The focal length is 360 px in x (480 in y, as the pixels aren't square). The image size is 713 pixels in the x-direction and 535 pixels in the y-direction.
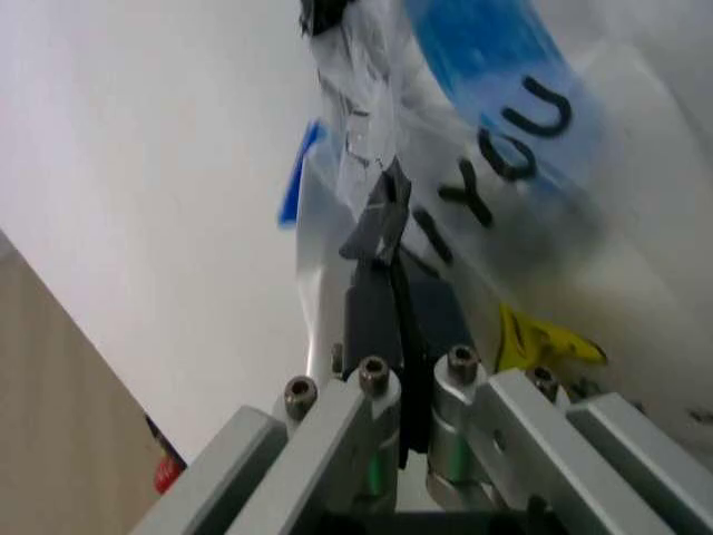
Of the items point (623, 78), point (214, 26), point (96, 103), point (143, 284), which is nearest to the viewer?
point (623, 78)

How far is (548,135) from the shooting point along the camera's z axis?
19.1 cm

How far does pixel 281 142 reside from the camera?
0.962 feet

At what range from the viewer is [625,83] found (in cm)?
17.0

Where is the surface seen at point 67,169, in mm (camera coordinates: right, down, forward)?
(-397, -107, 501)

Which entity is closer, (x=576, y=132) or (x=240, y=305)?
(x=576, y=132)

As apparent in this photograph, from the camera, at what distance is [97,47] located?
36.3 centimetres

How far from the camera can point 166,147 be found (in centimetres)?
37.5

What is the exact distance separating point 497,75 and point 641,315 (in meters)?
0.119

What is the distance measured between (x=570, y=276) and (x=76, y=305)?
2.839ft

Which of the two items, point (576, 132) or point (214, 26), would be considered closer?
point (576, 132)

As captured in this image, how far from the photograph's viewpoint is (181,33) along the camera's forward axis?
0.300 meters

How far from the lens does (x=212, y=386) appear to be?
0.559m

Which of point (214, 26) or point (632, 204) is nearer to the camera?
point (632, 204)

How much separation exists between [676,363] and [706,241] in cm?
4.8

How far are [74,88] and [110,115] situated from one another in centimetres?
6.0

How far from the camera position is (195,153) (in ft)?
1.161

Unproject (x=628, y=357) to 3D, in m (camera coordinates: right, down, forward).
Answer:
(0.154, 0.035, 0.198)

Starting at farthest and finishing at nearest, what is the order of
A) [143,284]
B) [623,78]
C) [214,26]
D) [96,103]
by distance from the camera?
[143,284] > [96,103] > [214,26] > [623,78]

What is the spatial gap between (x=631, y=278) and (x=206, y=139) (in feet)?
1.091

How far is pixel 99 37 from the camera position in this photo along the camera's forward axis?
35.5 centimetres

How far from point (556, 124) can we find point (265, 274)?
27.7 cm

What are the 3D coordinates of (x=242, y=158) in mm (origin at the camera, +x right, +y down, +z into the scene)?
(-98, -76, 324)
